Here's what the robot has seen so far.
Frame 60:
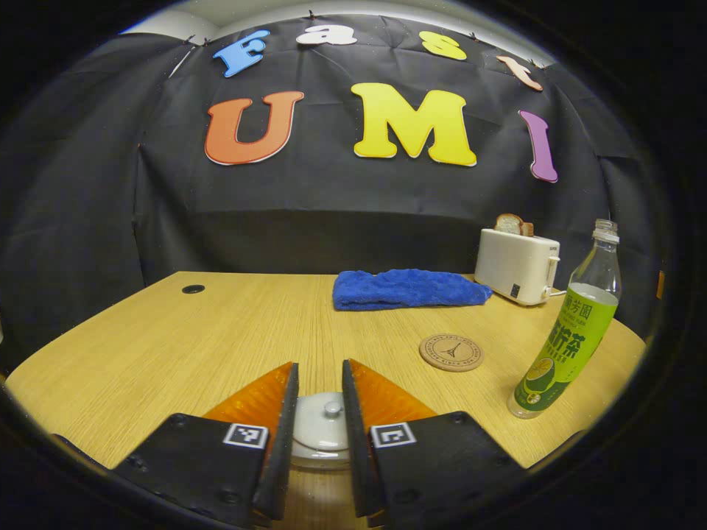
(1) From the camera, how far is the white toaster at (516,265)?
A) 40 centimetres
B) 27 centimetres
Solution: A)
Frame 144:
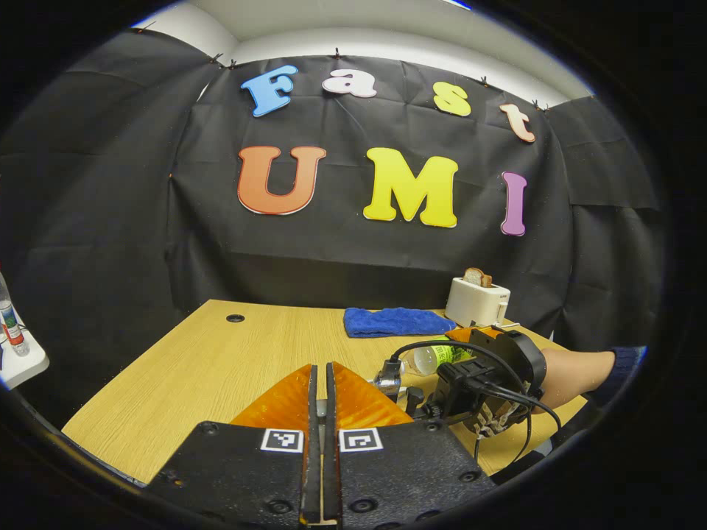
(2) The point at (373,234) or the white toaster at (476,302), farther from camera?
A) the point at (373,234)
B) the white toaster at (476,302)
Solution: A)
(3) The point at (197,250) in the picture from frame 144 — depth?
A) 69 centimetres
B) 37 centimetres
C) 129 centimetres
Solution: A)
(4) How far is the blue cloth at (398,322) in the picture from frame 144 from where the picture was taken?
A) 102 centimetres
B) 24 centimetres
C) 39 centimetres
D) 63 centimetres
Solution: D)
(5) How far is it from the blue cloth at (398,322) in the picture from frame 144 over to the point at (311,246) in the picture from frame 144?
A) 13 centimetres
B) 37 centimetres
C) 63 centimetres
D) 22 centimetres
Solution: B)
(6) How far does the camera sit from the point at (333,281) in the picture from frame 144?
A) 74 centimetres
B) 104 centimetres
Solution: A)
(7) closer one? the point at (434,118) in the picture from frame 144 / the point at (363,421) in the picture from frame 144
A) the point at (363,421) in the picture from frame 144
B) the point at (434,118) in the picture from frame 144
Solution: A)
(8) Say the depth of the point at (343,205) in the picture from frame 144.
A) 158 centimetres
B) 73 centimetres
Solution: B)
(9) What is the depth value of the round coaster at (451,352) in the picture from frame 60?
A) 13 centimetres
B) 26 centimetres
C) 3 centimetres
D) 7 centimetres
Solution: B)
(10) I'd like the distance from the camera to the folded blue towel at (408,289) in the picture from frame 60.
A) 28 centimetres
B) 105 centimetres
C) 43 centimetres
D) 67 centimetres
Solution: C)
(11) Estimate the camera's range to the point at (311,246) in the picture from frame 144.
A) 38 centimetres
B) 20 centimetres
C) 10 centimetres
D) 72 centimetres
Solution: D)
